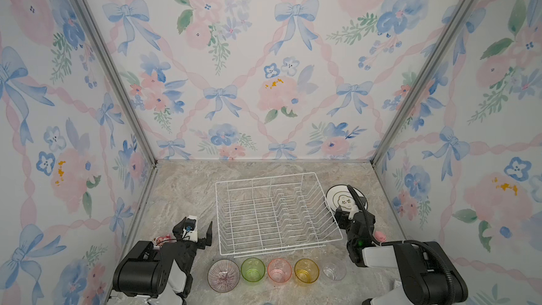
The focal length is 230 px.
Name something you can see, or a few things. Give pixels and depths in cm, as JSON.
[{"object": "yellow plastic cup", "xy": [306, 270], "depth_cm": 85.8}, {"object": "green plastic cup", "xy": [253, 269], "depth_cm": 86.3}, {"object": "pink plastic cup", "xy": [279, 270], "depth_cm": 86.3}, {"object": "clear glass cup", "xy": [332, 271], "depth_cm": 86.6}]
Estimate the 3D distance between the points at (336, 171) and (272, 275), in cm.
63.6
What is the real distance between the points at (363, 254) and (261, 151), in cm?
71.5
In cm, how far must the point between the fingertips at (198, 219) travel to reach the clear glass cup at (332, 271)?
53.7
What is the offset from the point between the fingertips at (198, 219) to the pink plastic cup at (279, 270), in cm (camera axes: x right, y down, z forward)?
30.7, 18.5, -2.3
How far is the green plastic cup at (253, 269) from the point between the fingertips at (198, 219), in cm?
27.7
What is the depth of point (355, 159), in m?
1.267
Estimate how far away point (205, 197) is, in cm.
108.5
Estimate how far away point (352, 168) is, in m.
1.201
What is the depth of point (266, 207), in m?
1.043
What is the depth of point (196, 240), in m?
0.798
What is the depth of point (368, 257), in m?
0.681
